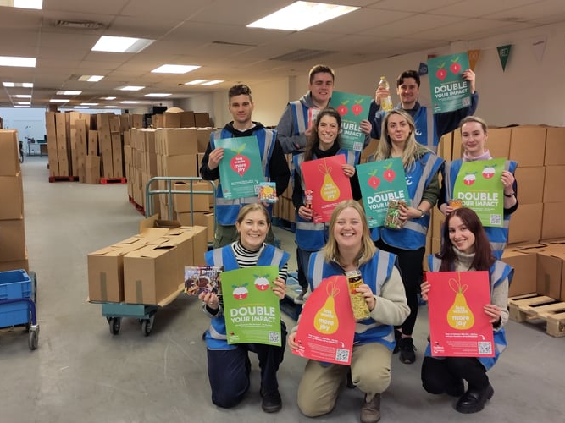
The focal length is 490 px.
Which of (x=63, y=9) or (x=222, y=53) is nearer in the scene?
(x=63, y=9)

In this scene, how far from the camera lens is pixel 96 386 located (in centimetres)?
275

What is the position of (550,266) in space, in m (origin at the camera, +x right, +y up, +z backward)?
(2.19, -0.45, -3.98)

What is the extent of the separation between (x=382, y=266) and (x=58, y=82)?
36.4 feet

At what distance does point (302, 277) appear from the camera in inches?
134

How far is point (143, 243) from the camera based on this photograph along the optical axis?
3705mm

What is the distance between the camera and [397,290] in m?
2.34

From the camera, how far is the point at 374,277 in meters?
2.36

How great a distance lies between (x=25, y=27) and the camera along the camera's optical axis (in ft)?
17.5

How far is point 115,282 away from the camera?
329 cm

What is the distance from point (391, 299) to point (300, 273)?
3.79ft

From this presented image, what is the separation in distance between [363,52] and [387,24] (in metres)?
1.88

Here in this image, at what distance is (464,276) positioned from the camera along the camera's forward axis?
2273 mm

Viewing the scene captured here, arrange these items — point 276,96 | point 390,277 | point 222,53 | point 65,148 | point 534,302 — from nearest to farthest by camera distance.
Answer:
point 390,277 < point 534,302 < point 222,53 < point 276,96 < point 65,148

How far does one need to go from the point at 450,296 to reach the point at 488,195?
70 cm

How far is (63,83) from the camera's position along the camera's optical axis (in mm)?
11565

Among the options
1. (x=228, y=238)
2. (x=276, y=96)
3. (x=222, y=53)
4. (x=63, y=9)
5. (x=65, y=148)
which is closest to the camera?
(x=228, y=238)

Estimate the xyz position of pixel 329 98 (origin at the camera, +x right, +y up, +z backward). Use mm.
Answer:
(292, 694, -3012)

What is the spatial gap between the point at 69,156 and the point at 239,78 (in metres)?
6.06

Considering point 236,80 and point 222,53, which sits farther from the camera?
point 236,80

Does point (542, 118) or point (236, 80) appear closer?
point (542, 118)

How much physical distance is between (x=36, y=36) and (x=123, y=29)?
1.25 m

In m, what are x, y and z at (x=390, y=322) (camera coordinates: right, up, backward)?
(0.50, -0.52, -2.27)
